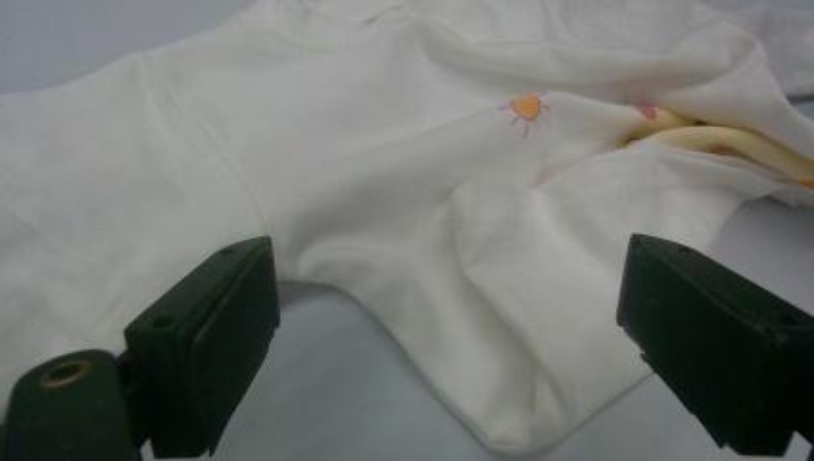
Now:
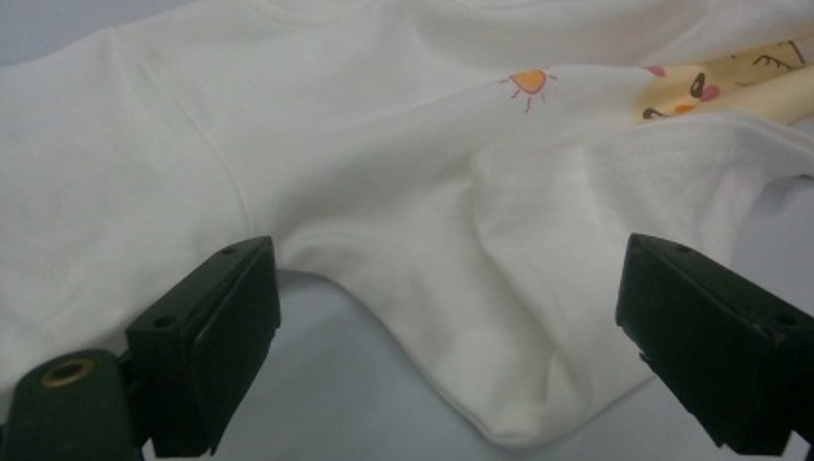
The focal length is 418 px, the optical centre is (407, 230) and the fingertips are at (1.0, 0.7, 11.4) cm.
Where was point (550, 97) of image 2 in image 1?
[544, 125]
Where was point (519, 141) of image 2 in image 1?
[516, 164]
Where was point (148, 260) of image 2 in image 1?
[177, 273]
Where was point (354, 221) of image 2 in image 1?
[364, 236]
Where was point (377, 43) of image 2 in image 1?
[386, 68]
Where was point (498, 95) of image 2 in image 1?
[498, 121]
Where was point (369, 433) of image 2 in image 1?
[375, 435]
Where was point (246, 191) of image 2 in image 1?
[266, 208]
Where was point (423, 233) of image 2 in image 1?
[427, 248]
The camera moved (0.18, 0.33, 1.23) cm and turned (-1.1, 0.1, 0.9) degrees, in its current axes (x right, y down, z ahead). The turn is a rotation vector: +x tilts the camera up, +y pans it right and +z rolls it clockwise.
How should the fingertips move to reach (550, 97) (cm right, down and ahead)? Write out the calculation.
Match in image 1: (544, 125)
Lens distortion: small, but the point shifts too little to triangulate reliably
Depth by eye: about 17.1 cm
Right of the camera = (x - centre x) * depth / focal length = (550 - 407) * 17.1 / 418 = 5.9 cm
Down from the camera = (y - centre y) * depth / focal length = (97 - 230) * 17.1 / 418 = -5.4 cm
From the fingertips = (right, down, depth) - fingertips = (5.9, -5.4, 17.1) - (1.0, 0.7, 11.4) = (4.9, -6.1, 5.7) cm
Between the fingers? no
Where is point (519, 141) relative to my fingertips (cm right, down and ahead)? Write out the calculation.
Match in image 1: (516, 164)
Lens distortion: small
With the camera's turn undone = (516, 164) rotated by (1.1, -0.1, -0.9) degrees = (514, 154)
Shift in y = 154 - 141 = 13 px
Pixels from centre = 154 - 230 = -76 px
Depth = (focal length * move down - pixels from centre * move ahead) / shift = (418 * 0.33 - (-76) * 1.23) / 13 = (137.94 - (-93.48)) / 13 = 231.42 / 13 = 17.8 cm
Right of the camera = (x - centre x) * depth / focal length = (519 - 407) * 17.8 / 418 = 4.8 cm
Down from the camera = (y - centre y) * depth / focal length = (141 - 230) * 17.8 / 418 = -3.8 cm
From the fingertips = (right, down, depth) - fingertips = (4.8, -3.8, 17.8) - (1.0, 0.7, 11.4) = (3.8, -4.5, 6.4) cm
Between the fingers? no
